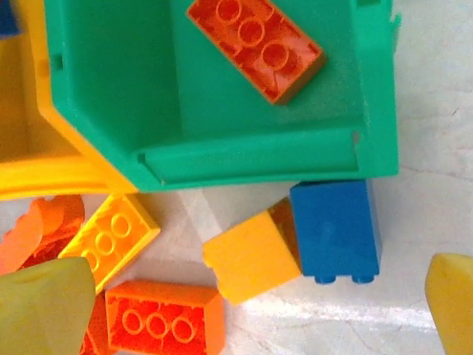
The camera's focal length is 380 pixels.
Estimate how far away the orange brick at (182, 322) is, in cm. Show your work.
Actual size ≈ 6.7 cm
Edge pixels: (106, 314), (225, 327)
Size in pixels = √((225 − 106)² + (327 − 314)²) = 120 px
Depth = focal length × actual size / size in pixels = 380 × 6.7 / 120 = 21.2 cm
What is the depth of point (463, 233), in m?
0.165
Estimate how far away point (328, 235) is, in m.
0.154
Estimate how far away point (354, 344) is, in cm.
18.3
